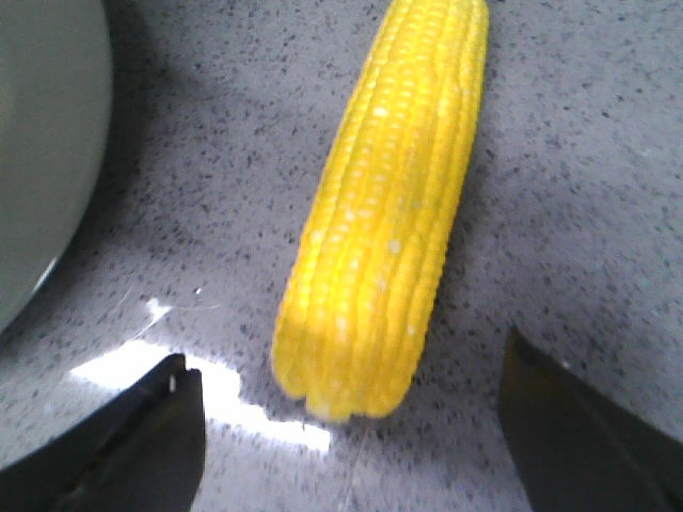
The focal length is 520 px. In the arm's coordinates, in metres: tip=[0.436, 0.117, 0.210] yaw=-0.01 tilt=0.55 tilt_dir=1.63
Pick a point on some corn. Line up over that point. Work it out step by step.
Corn: at (352, 324)
Where the gripper would land: (357, 375)
Offset right in the image ≈ -0.001 m
Offset up in the image ≈ 0.016 m
Image right, in the arm's axes = (cos(yaw), sin(yaw)) = (cos(-0.01), sin(-0.01)) = (1.000, -0.010)
Image up, in the arm's axes = (-sin(yaw), cos(yaw)) = (0.010, 1.000)
Move = offset right × image right + offset up × image up = -0.001 × (1.000, -0.010) + 0.016 × (0.010, 1.000) = (-0.001, 0.016) m
New position = tip + move = (0.436, 0.117) + (-0.001, 0.016) = (0.435, 0.133) m
Length of the move = √((-0.001)² + 0.016²) = 0.016 m
Lined up already (within 0.02 m)? 0.016 < 0.02, so yes
